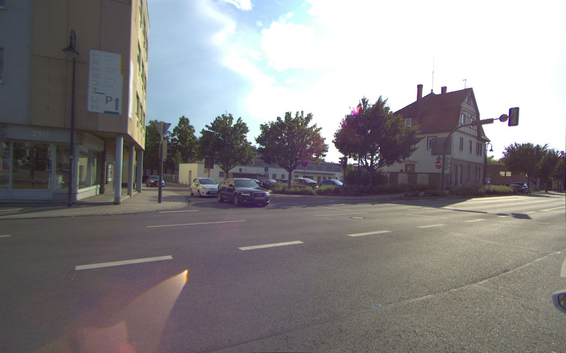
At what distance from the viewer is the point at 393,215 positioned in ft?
37.1

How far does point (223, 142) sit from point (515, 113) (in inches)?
1131

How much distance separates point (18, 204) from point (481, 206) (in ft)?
71.2

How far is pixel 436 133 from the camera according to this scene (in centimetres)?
3351

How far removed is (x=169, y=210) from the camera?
465 inches

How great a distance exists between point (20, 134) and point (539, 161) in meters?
66.1

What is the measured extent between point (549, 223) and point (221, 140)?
32.3 metres

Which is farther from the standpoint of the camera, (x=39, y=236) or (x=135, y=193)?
(x=135, y=193)

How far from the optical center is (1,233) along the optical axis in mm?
6941

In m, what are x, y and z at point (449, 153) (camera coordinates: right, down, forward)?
(18.33, -2.69, 32.41)

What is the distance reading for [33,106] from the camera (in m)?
11.5

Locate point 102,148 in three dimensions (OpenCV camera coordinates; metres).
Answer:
(-10.95, -1.72, 17.42)

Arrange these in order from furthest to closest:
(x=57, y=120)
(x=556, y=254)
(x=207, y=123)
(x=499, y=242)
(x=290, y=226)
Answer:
1. (x=207, y=123)
2. (x=57, y=120)
3. (x=290, y=226)
4. (x=499, y=242)
5. (x=556, y=254)

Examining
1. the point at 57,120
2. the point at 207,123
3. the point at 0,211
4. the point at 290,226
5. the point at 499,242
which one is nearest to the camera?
the point at 499,242

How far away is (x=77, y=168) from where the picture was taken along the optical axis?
12925 mm

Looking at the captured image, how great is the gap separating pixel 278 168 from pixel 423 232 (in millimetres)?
48353

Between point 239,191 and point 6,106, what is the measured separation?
9762 mm

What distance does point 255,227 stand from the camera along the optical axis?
825cm

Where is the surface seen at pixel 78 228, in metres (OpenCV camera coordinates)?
(-5.49, 1.27, 7.71)

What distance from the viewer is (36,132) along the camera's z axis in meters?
11.8

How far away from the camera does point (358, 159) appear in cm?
3023

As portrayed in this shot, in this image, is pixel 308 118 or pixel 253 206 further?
pixel 308 118

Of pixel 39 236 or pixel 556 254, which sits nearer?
pixel 556 254
